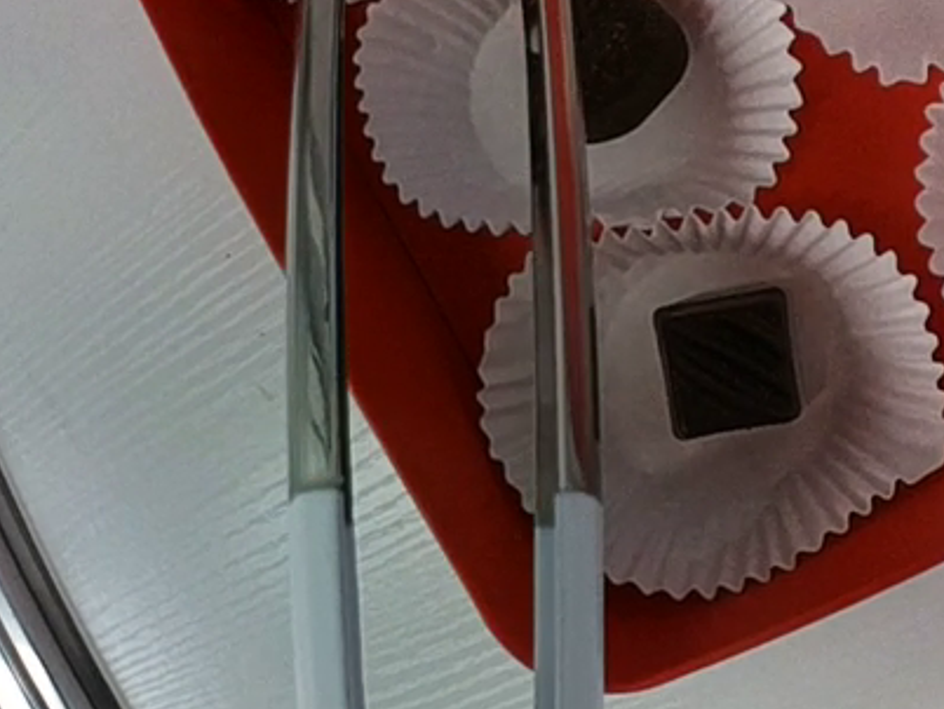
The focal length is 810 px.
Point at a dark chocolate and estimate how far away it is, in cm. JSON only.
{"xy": [724, 346], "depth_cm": 14.3}
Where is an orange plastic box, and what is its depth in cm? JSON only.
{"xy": [426, 282], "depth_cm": 16.6}
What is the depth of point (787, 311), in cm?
14.0
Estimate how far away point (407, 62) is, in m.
0.139
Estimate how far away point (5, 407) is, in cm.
22.8
